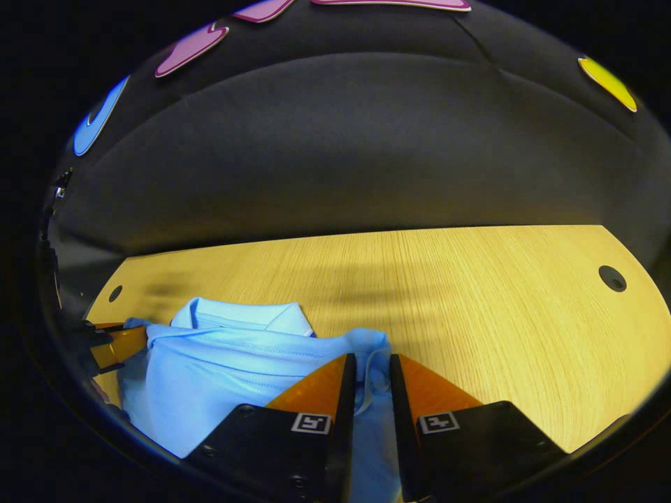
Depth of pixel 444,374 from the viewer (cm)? 11.9
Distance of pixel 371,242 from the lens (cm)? 26.4
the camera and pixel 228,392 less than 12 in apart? yes
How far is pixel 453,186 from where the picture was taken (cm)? 21.0
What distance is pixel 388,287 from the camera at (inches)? 8.0
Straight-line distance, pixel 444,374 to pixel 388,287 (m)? 0.104
